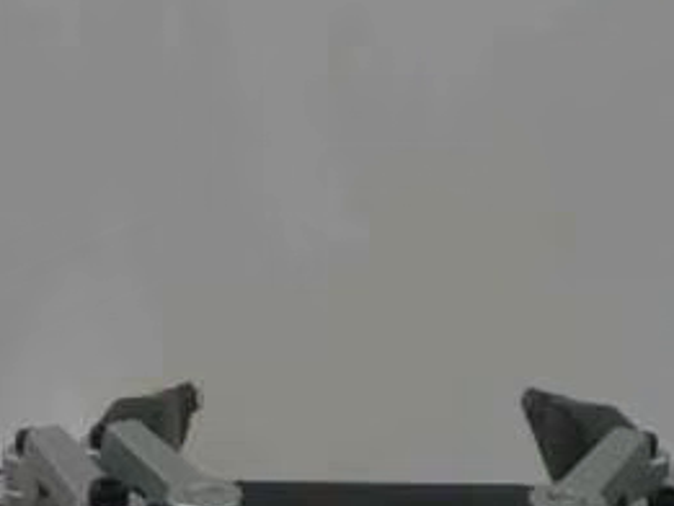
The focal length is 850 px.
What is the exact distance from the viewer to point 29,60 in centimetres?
68.1

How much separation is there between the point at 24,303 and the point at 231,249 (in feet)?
0.593

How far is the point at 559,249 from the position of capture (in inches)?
25.44

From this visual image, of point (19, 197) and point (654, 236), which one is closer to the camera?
point (654, 236)

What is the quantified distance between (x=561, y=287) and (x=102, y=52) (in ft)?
1.332

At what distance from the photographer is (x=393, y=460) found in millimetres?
677

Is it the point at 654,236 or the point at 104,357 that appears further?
the point at 104,357

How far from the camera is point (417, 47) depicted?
643 mm

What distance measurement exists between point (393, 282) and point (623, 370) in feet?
0.608

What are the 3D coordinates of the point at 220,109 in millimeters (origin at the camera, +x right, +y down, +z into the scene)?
(-92, -114, 666)

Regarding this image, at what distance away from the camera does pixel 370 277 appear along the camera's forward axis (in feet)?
2.182

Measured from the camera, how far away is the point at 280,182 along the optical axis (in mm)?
666

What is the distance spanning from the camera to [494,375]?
0.661 metres

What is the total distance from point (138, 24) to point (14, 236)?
0.201 m

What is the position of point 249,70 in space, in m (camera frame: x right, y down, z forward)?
(-0.069, -0.143, 0.660)

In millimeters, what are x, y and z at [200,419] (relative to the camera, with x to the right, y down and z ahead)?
(-110, 133, 693)

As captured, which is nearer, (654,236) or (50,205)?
(654,236)

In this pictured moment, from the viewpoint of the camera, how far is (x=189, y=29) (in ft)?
2.175

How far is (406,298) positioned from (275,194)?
0.428ft

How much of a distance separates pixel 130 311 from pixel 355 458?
0.214 metres

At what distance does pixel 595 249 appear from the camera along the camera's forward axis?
0.643 m
